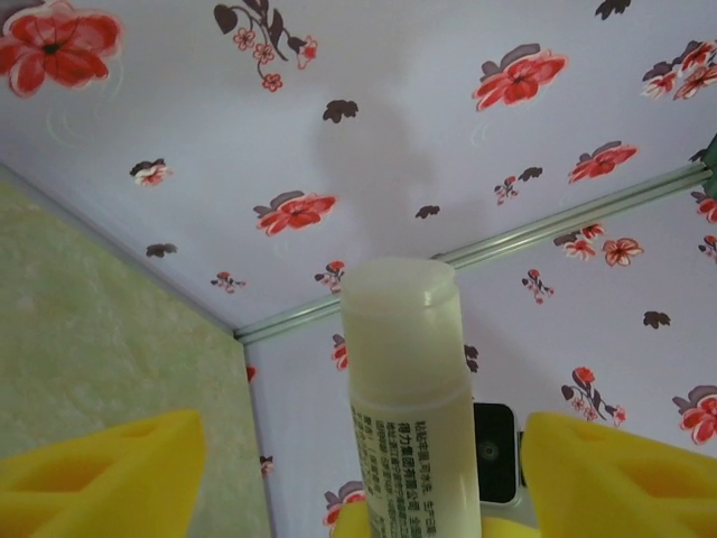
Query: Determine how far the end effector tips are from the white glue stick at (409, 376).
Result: 1.8 cm
